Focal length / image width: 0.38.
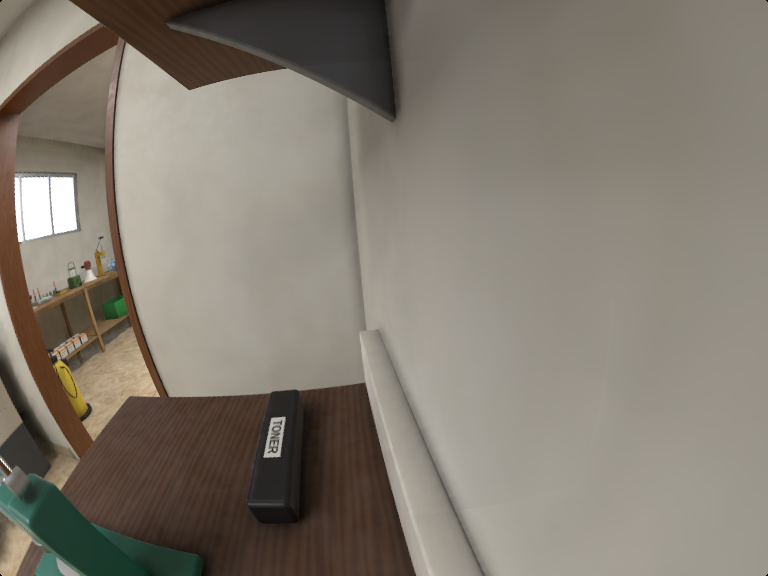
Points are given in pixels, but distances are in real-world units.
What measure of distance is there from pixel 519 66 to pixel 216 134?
869 millimetres

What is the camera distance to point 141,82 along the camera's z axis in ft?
1.735

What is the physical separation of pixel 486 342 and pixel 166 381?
3.755 feet

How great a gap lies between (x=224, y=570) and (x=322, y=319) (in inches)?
28.40

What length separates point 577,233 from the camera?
0.070m

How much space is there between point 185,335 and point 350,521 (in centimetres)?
81.2

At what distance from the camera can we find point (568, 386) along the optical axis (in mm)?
78

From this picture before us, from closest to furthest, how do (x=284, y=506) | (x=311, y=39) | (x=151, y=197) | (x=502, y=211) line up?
(x=502, y=211) < (x=311, y=39) < (x=284, y=506) < (x=151, y=197)

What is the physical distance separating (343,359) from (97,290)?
4.456m

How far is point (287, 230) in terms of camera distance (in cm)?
77.6

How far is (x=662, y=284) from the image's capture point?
1.70 inches

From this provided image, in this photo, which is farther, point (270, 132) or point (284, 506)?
point (270, 132)

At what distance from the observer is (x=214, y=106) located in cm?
62.7

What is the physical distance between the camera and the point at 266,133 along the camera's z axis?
0.686 metres

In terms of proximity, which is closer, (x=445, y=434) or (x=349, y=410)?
(x=445, y=434)

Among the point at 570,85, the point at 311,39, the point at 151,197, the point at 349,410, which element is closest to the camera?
the point at 570,85

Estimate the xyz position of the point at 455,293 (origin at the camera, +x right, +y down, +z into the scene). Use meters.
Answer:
(0.043, 0.003, 0.170)

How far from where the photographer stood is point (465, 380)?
16.7cm

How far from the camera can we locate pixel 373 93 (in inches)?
8.98

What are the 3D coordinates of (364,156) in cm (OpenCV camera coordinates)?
(-3.5, -23.8, 48.4)

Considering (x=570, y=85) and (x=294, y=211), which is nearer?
(x=570, y=85)

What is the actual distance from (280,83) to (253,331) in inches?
29.82

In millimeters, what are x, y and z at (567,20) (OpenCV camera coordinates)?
(53, -77, 45)
